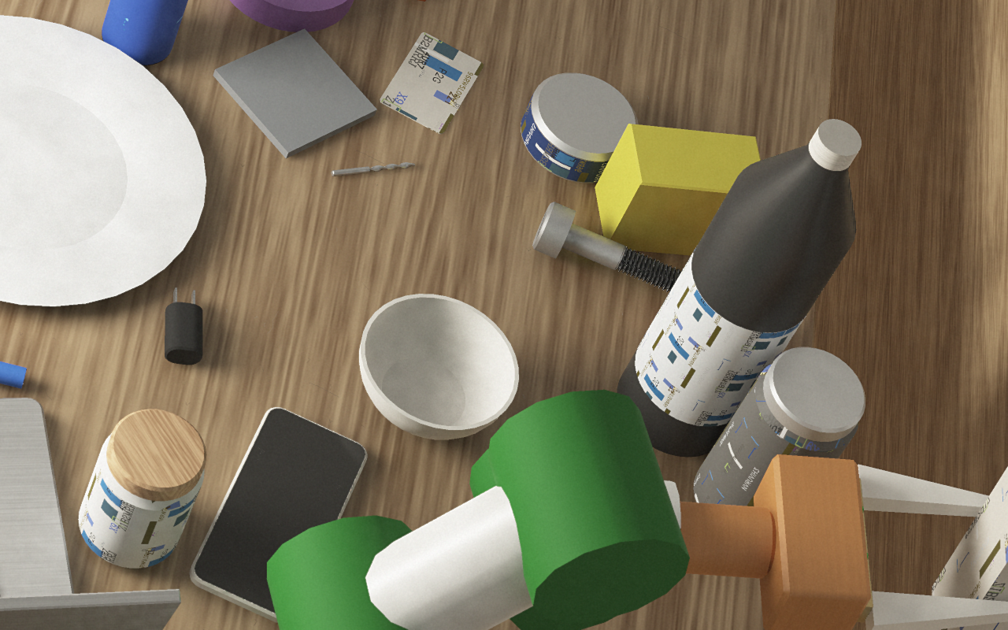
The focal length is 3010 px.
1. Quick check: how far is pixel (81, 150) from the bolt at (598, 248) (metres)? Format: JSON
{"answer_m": 0.38}
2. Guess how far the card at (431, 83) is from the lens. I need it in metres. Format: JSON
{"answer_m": 2.27}
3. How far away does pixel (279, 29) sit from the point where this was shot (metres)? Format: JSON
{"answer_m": 2.26}
